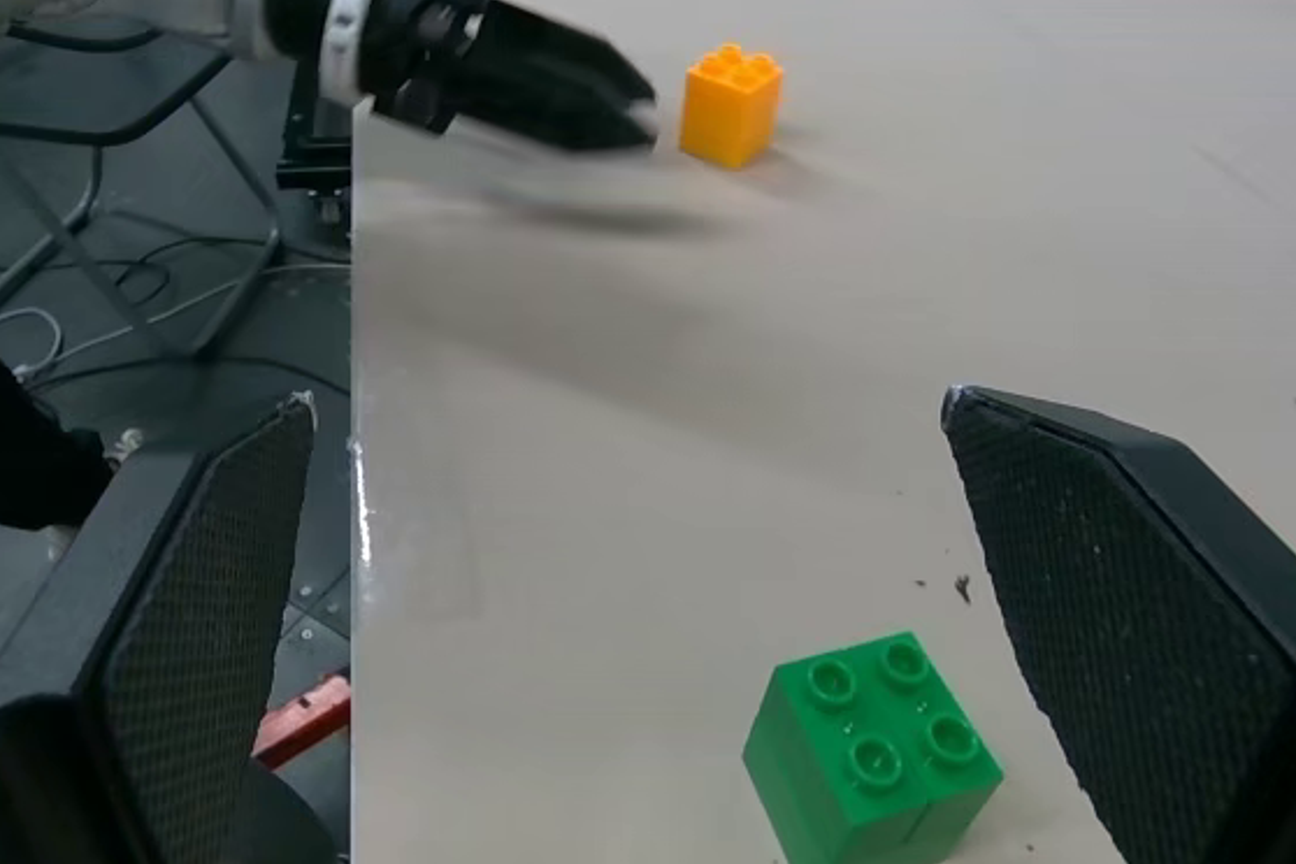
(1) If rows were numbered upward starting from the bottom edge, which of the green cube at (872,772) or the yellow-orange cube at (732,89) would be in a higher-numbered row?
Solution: the yellow-orange cube
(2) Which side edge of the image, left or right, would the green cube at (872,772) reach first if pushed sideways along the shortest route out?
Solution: right
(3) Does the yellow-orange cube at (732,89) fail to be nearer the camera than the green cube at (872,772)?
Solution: yes
